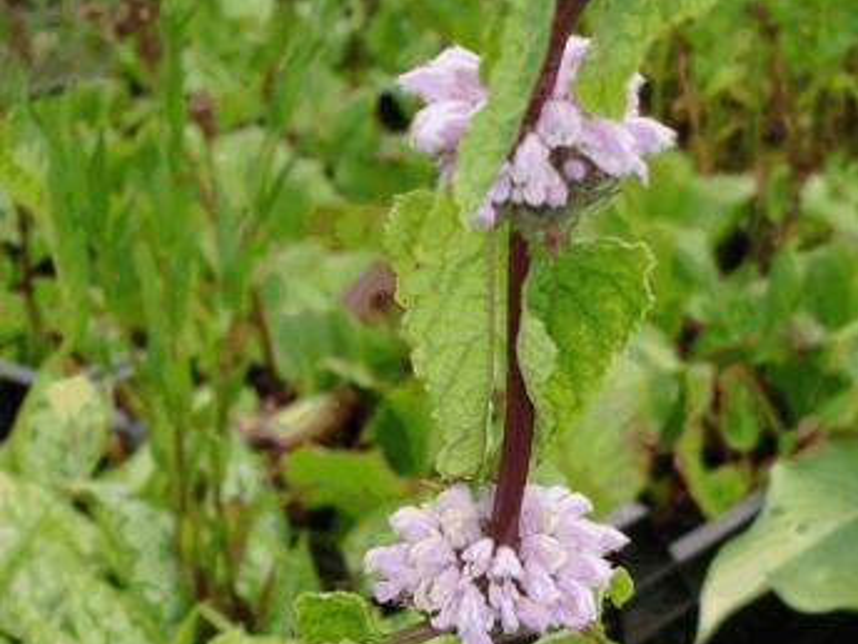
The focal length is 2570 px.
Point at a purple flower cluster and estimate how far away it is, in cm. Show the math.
Position in the image: (542, 146)
Edge pixels: (402, 86), (669, 146)
Apparent size = √((669 − 402)² + (146 − 86)²) = 274 px
Actual size ≈ 4.6 cm
Distance from the camera = focal length × actual size ÷ apparent size = 2570 × 4.6 ÷ 274 = 43.1 cm
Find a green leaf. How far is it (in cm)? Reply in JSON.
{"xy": [515, 58], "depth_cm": 40.7}
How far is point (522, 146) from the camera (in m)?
0.43
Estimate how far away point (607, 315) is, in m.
0.46
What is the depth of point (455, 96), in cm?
45.3
